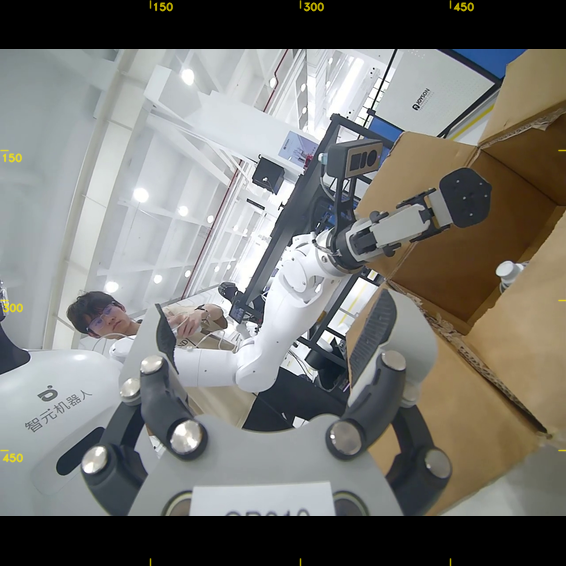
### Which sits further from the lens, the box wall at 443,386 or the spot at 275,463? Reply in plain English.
Looking at the spot at 275,463 and the box wall at 443,386, the one further back is the box wall at 443,386.

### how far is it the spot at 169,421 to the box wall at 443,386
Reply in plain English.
From the spot at 169,421 to the box wall at 443,386 it is 7 in.

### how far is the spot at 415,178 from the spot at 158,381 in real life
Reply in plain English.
Measured point to point, the spot at 158,381 and the spot at 415,178 are 17 in apart.

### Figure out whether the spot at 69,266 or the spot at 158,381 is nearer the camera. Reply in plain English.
Of the spot at 158,381 and the spot at 69,266, the shallower in depth is the spot at 158,381.

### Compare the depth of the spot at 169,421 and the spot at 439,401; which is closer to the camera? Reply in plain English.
Looking at the spot at 169,421 and the spot at 439,401, the camera sits closer to the spot at 169,421.

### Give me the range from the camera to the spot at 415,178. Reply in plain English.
The range from the camera to the spot at 415,178 is 13 in.

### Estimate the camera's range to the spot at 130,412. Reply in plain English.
The spot at 130,412 is at a depth of 3 in.

